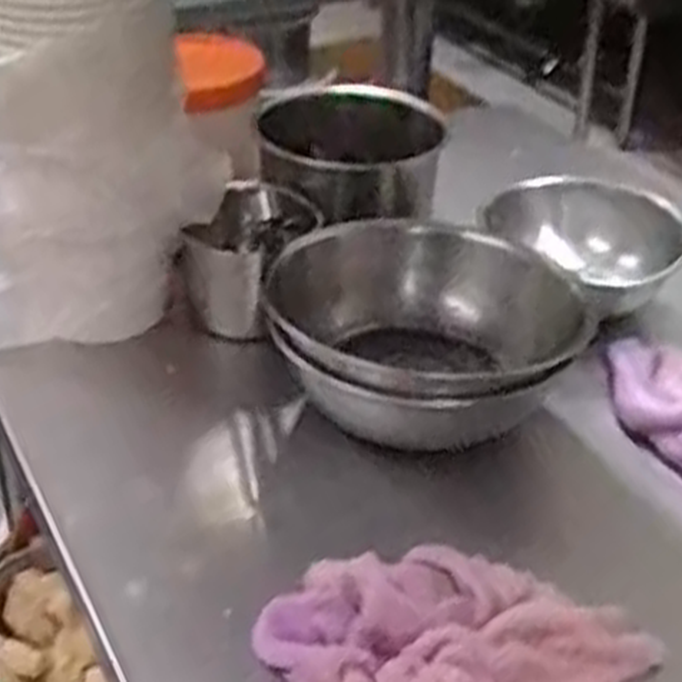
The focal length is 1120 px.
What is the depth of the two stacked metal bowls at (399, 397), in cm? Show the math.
Edges: (266, 324), (598, 324)
Real size ≈ 24.2 cm
Size in the image = 598 - 266 = 332 px
Distance from the camera = focal length * real size / size in the image = 1120 * 24.2 / 332 = 81.6 cm
